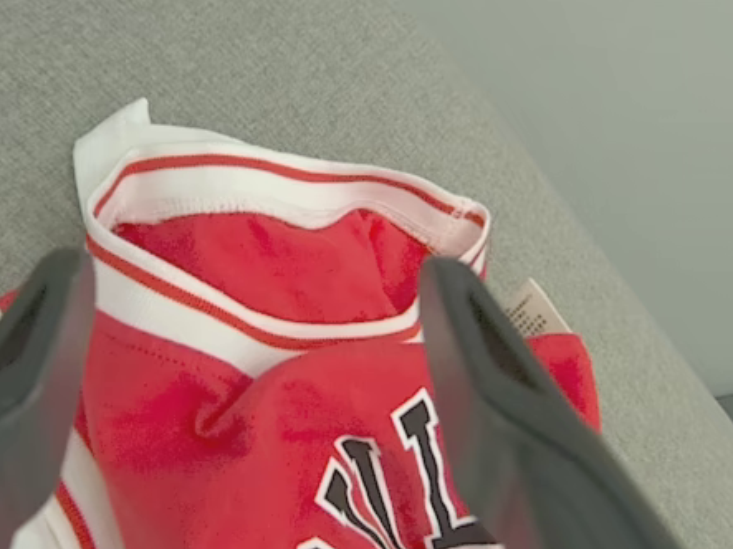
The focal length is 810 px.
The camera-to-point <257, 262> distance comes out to 18.6 cm.
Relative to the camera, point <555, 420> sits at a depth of 8.2 cm.
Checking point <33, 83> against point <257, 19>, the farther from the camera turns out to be point <257, 19>.
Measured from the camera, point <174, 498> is 15.9 cm away.
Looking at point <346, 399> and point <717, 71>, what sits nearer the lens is point <346, 399>.
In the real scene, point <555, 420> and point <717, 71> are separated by 60.1 cm, point to point.
